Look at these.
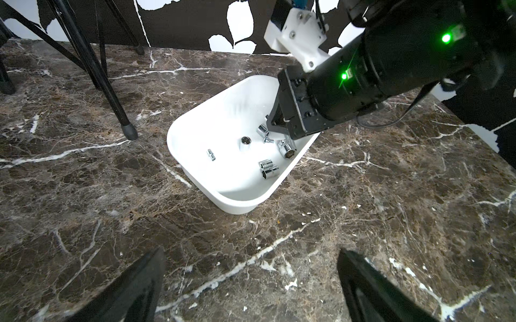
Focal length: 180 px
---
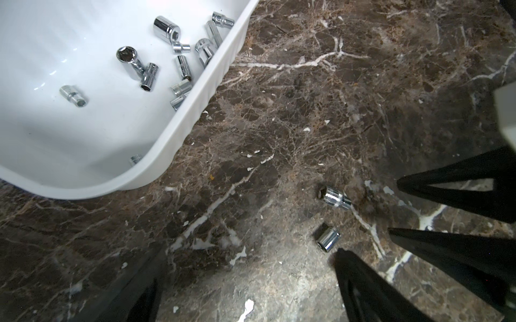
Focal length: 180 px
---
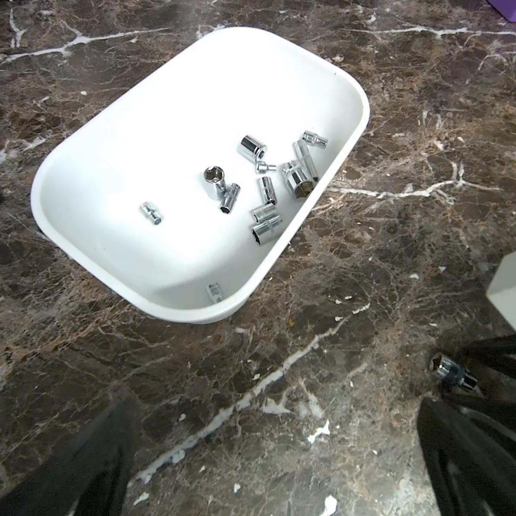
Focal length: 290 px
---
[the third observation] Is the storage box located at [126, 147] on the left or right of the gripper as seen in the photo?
Left
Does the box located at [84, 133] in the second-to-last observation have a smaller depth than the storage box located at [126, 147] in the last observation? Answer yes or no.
Yes
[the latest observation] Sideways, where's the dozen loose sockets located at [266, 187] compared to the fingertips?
1.4 cm to the left
